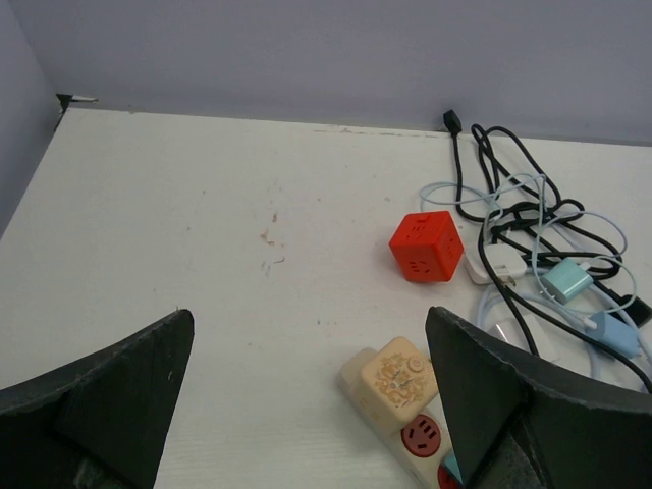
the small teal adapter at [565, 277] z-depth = 477 mm
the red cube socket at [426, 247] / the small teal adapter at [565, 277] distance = 193 mm
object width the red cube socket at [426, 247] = 86 mm
